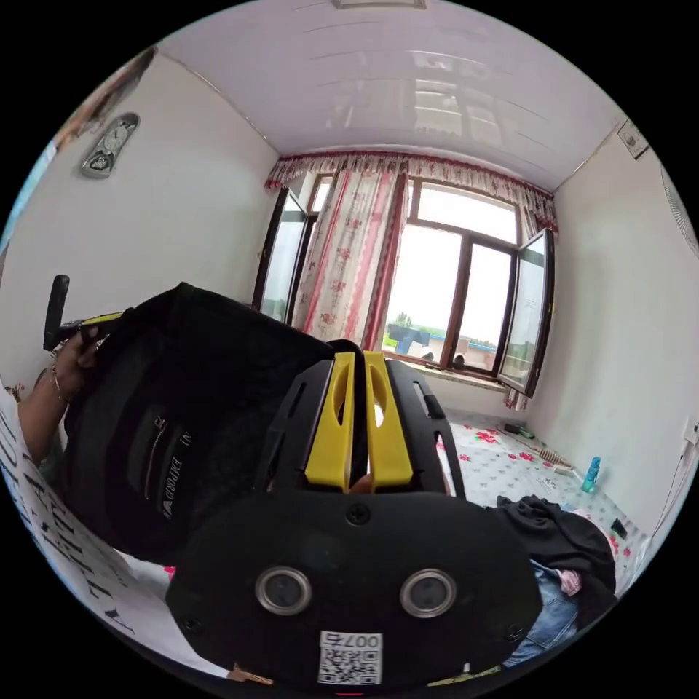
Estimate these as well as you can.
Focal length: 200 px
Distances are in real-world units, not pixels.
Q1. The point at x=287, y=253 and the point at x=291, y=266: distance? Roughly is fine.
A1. approx 18cm

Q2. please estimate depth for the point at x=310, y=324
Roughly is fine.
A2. Estimated at 191cm.

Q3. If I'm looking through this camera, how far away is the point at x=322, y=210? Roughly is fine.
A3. 171cm or so.

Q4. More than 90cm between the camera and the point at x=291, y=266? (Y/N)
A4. Y

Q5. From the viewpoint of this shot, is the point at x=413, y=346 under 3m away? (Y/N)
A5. Y

